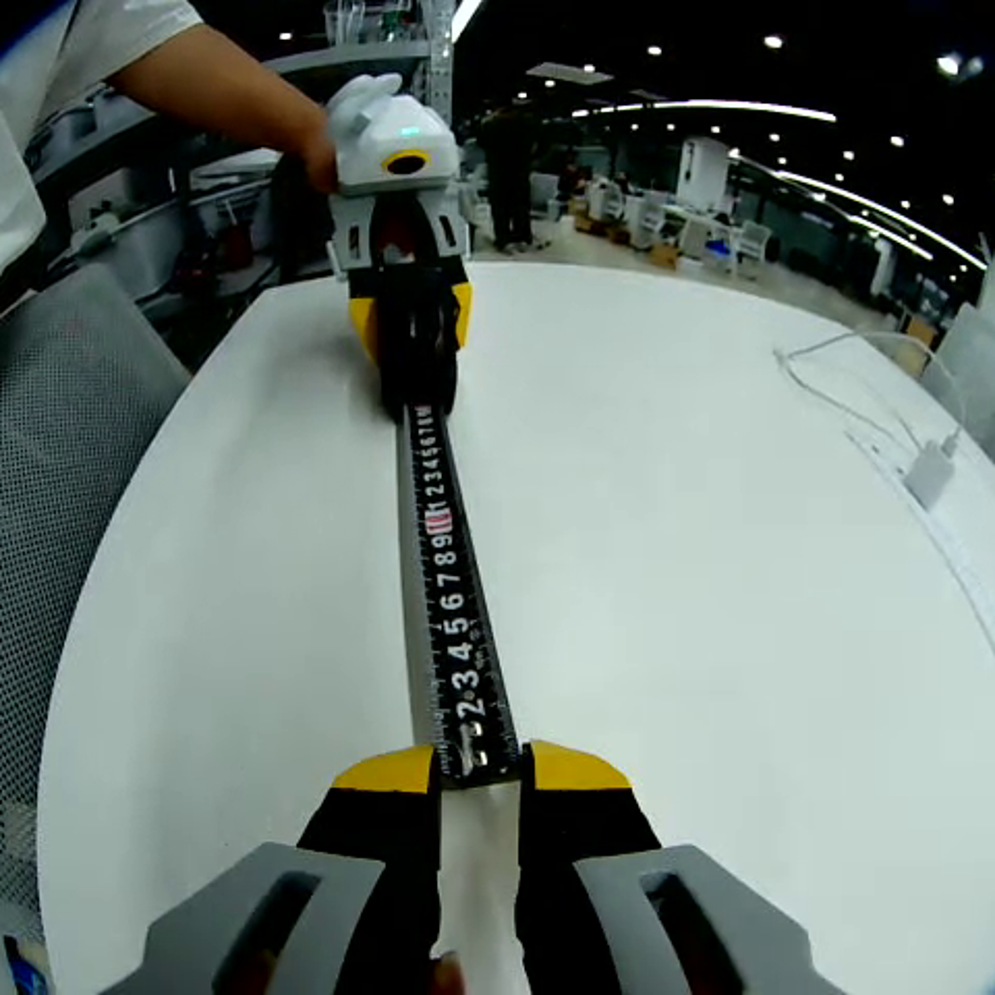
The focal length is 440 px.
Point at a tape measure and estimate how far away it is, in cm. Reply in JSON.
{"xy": [473, 736], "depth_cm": 11.9}
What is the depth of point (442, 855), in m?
0.105
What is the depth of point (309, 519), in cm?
19.7
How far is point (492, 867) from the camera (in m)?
0.102
